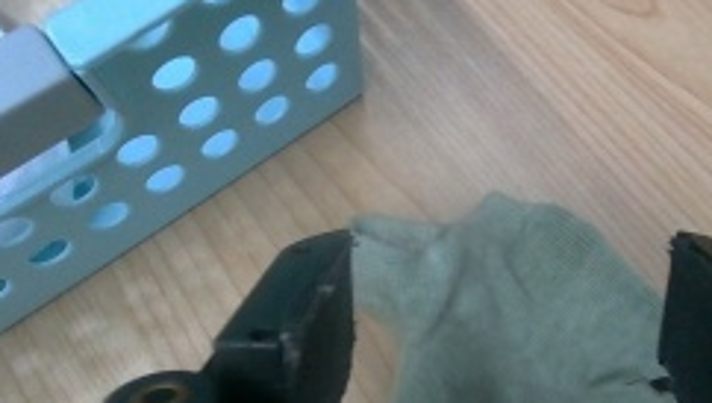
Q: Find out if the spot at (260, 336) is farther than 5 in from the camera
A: nope
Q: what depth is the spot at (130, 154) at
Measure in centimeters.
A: Close to 14.4 cm.
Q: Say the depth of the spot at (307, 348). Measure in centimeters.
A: 7.6 cm from the camera.
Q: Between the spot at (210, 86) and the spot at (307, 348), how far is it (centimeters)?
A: approx 8.1 cm
